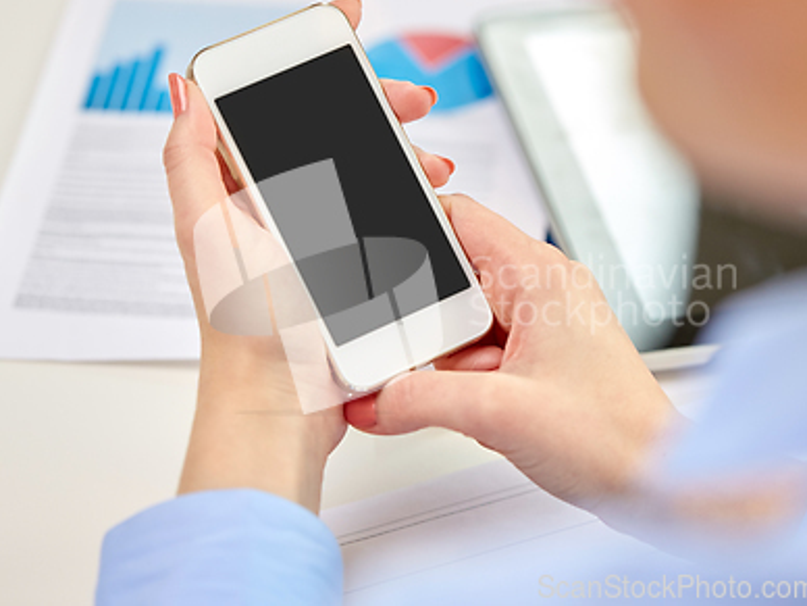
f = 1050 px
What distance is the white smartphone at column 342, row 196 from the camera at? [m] 0.370 m
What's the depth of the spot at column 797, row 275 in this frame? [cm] 40.5 cm
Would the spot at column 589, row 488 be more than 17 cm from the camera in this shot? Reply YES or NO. YES
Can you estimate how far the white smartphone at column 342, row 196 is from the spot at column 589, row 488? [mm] 131 mm
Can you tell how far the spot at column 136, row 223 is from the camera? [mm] 418 mm
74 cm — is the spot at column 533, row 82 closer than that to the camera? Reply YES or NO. YES
